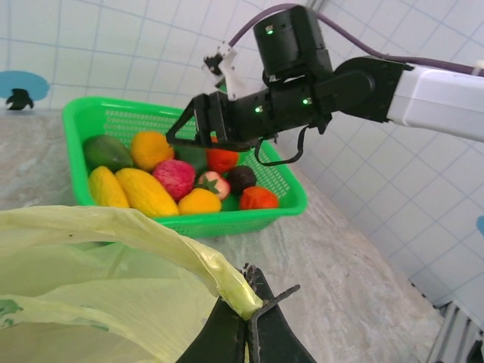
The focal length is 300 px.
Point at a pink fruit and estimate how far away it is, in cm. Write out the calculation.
Position in the image: (175, 174)
Edges: (164, 161), (190, 191)
Size in the image = √((190 - 164)² + (191 - 161)²) = 40 px
Real size ≈ 6.3 cm
Distance = focal length · real size / size in the image = 300 · 6.3 / 40 = 47.2 cm
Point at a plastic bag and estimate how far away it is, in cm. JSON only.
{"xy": [133, 300], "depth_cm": 31.7}
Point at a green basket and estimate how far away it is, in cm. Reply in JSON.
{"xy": [88, 116], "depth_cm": 45.8}
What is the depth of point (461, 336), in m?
0.599
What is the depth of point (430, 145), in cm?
66.3
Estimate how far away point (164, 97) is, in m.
0.724
